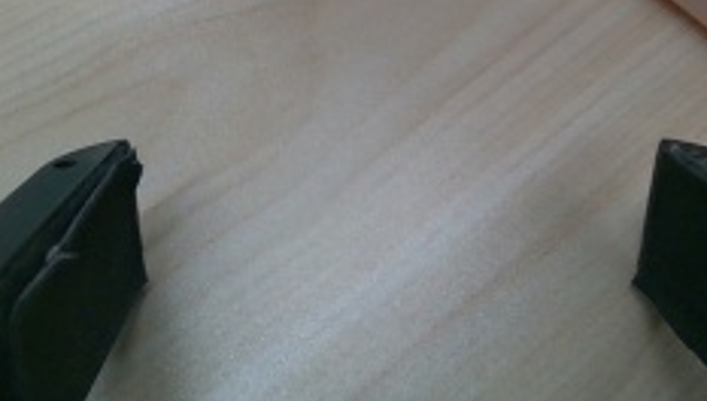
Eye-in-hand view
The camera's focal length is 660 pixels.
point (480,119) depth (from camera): 120 mm.
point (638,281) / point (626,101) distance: 34 mm.
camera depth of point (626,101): 123 mm.
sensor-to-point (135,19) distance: 125 mm.
